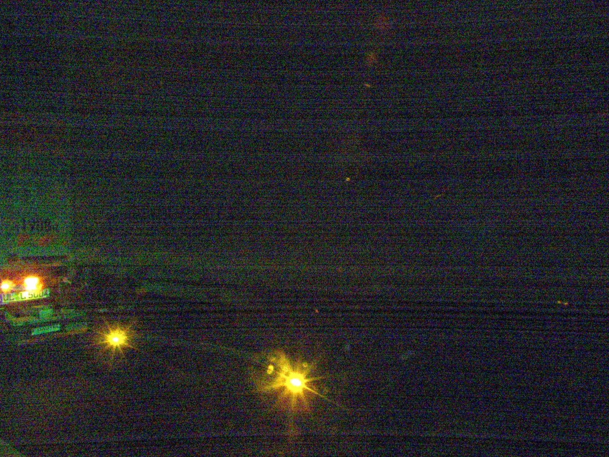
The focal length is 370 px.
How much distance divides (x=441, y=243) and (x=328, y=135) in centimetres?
80

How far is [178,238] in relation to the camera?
2.56 metres

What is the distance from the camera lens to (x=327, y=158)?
1.81m

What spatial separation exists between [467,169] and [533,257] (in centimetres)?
42

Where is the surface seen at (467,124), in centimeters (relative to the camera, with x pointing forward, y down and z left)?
(148, -40, -66)

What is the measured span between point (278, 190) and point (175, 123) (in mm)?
981

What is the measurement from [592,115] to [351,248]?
106 centimetres

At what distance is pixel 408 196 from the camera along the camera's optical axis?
1572 millimetres

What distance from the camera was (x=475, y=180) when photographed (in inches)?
56.9

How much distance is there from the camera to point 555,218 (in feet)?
4.08

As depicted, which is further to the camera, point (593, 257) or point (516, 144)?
point (516, 144)

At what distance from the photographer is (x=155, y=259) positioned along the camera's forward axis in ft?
8.73

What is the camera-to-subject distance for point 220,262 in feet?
7.21

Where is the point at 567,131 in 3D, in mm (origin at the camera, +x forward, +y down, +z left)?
(1238, -321, -905)

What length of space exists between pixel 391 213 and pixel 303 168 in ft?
1.84

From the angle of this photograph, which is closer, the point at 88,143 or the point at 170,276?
the point at 170,276

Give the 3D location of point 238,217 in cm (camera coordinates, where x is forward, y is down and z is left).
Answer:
(209, -6, 36)

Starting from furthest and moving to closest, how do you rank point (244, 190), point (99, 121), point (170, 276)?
1. point (99, 121)
2. point (170, 276)
3. point (244, 190)

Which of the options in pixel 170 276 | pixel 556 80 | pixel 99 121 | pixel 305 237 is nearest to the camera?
pixel 556 80

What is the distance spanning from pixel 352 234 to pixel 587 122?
0.96m

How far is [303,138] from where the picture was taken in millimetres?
1960

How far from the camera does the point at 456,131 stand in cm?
140
